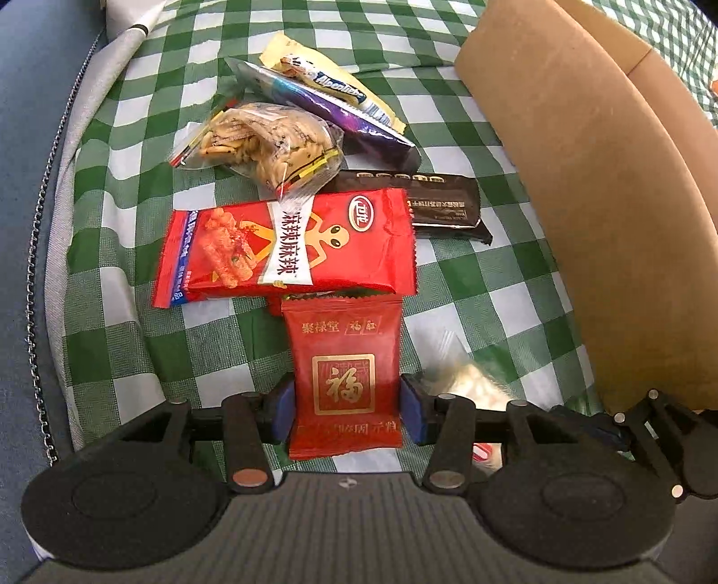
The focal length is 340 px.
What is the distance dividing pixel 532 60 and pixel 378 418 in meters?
0.259

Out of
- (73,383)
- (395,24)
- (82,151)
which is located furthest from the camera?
(395,24)

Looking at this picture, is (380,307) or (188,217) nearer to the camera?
(380,307)

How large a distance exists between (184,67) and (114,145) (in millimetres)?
97

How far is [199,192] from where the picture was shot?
192mm

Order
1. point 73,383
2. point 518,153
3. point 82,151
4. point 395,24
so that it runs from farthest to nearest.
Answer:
1. point 395,24
2. point 518,153
3. point 82,151
4. point 73,383

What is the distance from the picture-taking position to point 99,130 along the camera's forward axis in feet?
0.586

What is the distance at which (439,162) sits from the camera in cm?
22.7

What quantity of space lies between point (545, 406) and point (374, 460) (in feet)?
0.393

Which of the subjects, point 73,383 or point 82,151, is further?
point 82,151

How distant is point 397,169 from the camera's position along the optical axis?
0.210 m

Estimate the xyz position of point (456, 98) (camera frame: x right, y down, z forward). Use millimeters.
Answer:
(96, -182, 251)

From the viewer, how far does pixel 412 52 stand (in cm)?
25.6

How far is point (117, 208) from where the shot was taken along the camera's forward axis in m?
0.174

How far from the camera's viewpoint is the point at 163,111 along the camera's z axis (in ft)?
0.665

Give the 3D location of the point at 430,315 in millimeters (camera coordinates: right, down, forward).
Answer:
(47, 9, 193)

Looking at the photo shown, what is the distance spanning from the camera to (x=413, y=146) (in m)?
0.183

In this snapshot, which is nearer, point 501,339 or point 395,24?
point 501,339

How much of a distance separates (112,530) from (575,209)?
0.268m

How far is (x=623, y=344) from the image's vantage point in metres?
0.167

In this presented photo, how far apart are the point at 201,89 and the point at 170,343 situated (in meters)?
0.202

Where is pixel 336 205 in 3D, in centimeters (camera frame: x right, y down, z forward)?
(-0.8, -5.1, 17.4)

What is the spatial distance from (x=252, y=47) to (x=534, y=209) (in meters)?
0.280
